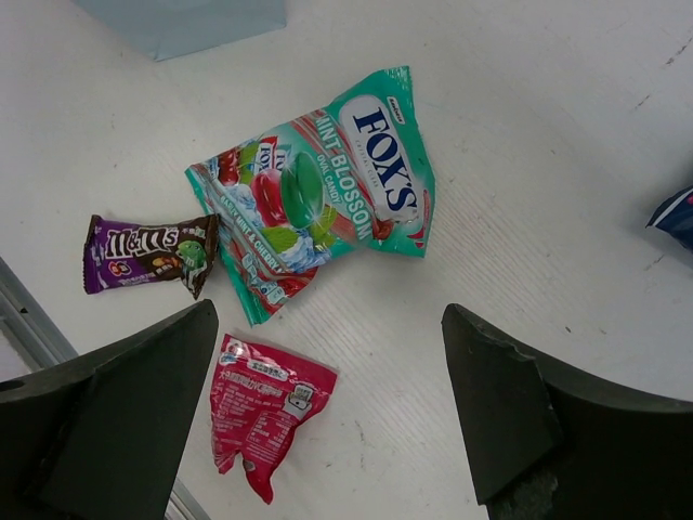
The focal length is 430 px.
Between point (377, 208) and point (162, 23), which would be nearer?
point (377, 208)

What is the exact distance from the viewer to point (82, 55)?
1.138ft

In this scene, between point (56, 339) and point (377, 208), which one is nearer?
point (377, 208)

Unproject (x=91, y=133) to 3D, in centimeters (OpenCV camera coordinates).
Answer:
(-21.1, -11.0, 34.7)

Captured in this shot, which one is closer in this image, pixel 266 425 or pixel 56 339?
pixel 266 425

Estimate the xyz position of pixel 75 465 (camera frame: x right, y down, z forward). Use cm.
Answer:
(-4.8, 3.5, 7.3)

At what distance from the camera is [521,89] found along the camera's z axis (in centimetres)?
28.6

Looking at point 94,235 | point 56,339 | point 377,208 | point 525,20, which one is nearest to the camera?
point 377,208

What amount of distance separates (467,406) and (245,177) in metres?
0.22

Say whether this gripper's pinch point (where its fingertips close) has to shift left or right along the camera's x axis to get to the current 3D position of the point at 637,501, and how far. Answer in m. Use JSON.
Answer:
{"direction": "right", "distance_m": 0.045}

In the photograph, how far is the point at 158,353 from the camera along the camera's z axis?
105 mm

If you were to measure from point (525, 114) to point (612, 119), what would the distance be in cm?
5.5

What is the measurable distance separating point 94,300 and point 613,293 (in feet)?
1.29

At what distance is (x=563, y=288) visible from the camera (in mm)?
284

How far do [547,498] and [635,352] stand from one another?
25.3 centimetres

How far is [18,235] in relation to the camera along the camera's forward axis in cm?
36.3

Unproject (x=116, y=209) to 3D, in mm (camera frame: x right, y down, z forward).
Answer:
(-189, -46, 345)

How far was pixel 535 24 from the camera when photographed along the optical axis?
283mm

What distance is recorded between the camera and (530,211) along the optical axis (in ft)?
0.94

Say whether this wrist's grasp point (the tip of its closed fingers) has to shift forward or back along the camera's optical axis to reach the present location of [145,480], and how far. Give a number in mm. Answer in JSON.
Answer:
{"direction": "back", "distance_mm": 50}

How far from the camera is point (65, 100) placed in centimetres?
35.1

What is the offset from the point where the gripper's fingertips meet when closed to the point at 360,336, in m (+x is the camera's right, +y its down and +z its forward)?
(0.016, 0.035, 0.161)

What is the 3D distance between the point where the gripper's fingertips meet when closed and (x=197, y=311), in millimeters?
44

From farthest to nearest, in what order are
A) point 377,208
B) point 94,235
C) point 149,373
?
point 94,235 > point 377,208 > point 149,373

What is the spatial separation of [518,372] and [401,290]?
8.53 inches

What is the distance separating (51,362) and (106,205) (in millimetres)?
146

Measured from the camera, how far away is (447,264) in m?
0.30
